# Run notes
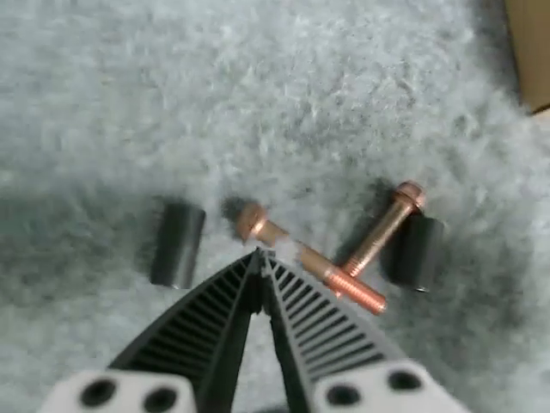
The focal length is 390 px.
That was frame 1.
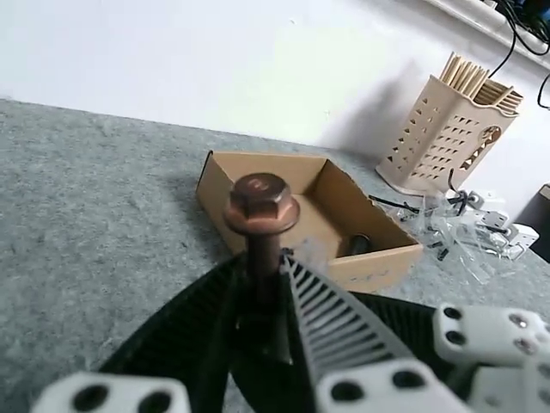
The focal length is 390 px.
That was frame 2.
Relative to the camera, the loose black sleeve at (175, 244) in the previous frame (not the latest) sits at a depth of 156 millimetres.
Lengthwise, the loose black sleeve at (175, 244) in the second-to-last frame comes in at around 35 millimetres.
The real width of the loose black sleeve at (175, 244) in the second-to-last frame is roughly 17 millimetres.
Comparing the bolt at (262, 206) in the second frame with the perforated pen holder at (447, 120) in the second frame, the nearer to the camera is the bolt.
